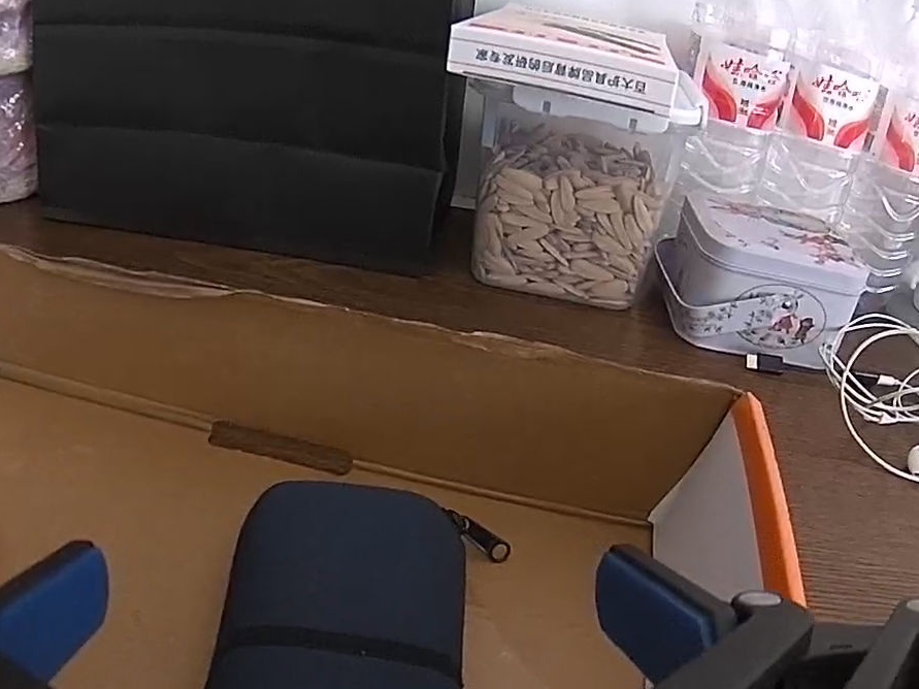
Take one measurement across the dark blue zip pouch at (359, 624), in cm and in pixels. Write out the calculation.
Real size ≈ 7.0 cm
Edges: (220, 618), (465, 629)
Apparent size = √((465 − 220)² + (629 − 618)²) = 245 px
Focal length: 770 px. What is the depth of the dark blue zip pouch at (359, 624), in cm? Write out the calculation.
Distance = focal length × real size / apparent size = 770 × 7.0 / 245 = 22.0 cm
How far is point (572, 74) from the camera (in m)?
0.291
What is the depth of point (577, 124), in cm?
34.9
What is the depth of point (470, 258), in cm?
44.5
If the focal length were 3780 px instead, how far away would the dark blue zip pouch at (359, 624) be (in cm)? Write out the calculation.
Distance = focal length × real size / apparent size = 3780 × 7.0 / 245 = 108.0 cm
